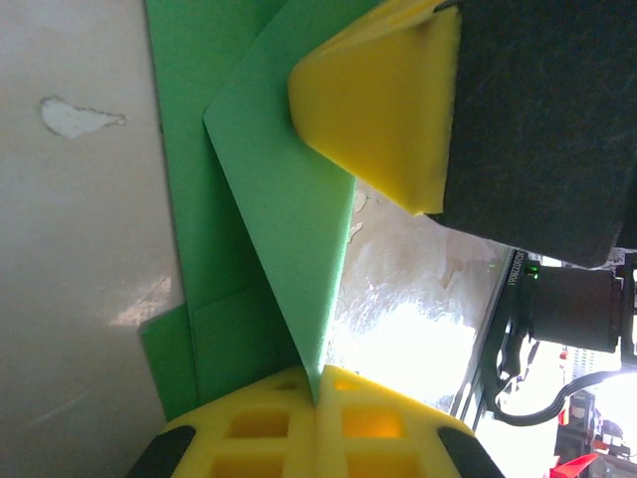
(1) Which has more distance from the camera: the surface at x=256, y=376 or the surface at x=266, y=442?
Solution: Probably the surface at x=256, y=376.
(2) nearer the camera? the surface at x=276, y=257 or the surface at x=396, y=329
Solution: Should be the surface at x=276, y=257.
(3) What's the z-distance of the surface at x=581, y=149 from the camera?
Solution: That's 6.1 centimeters.
(4) What's the range from the camera to the surface at x=406, y=124?
Solution: I'd say 6.5 centimeters.
(5) What's the distance to the surface at x=144, y=367 from the camera position?
Solution: That's 6.9 centimeters.
(6) In the actual world, the surface at x=276, y=257 is how far from the surface at x=406, y=124?
Solution: 3.6 centimeters
